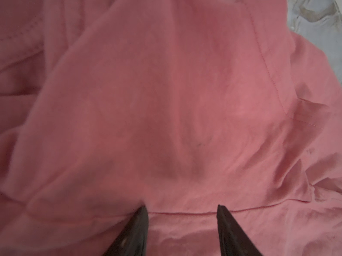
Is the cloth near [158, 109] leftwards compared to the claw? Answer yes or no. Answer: yes
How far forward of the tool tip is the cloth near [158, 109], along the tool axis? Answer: ~1.0 in
